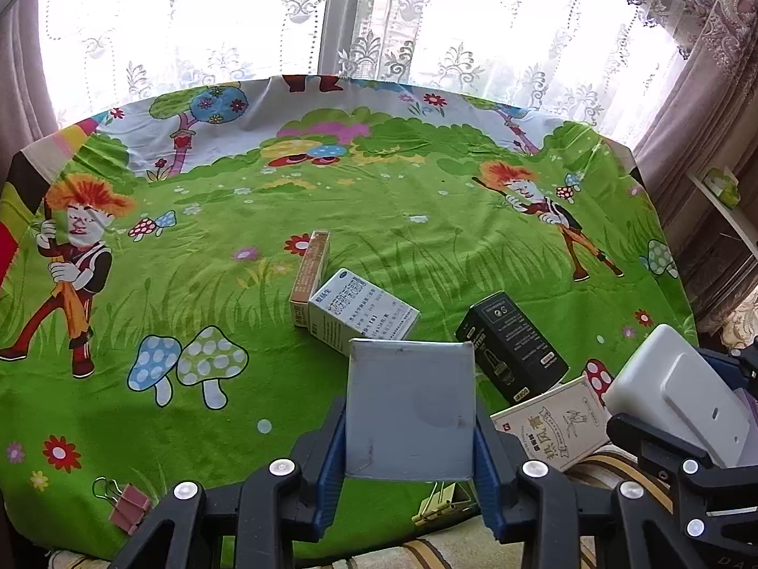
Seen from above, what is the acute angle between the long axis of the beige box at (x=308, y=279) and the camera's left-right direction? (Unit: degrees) 85
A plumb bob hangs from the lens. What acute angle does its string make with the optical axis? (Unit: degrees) 42
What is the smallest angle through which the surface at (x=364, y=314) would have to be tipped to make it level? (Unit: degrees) 2
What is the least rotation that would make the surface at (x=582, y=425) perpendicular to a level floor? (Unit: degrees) 88
